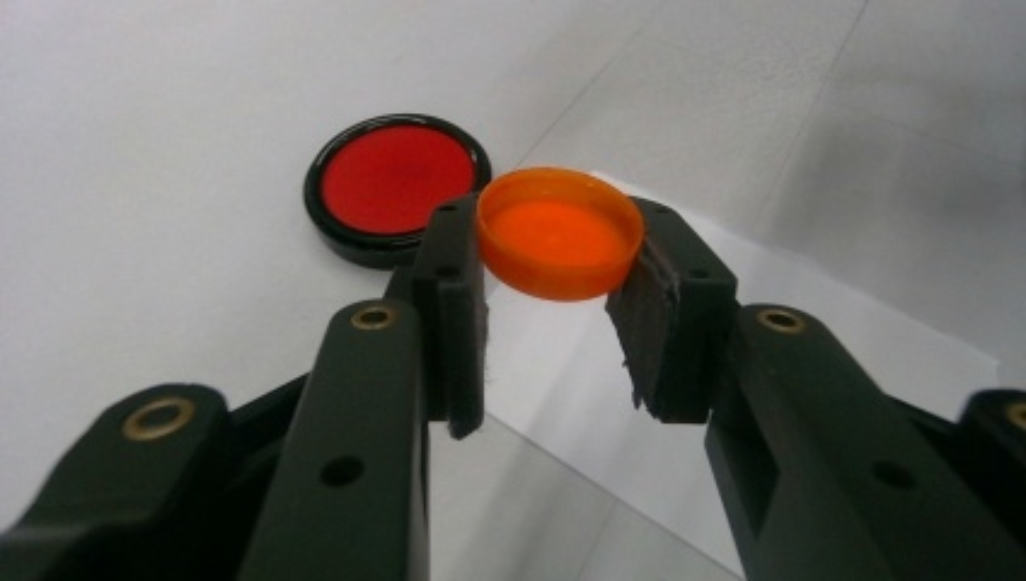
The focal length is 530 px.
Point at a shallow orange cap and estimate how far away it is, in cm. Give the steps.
Position in the image: (560, 226)
Opposite edges: (477, 233), (642, 233)
Apparent span = 642 - 477 = 165 px
True span ≈ 2.5 cm
Depth = focal length · true span / apparent span = 530 · 2.5 / 165 = 8.0 cm
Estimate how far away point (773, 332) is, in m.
0.063
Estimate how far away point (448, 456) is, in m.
0.151
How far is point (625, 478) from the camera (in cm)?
14.8
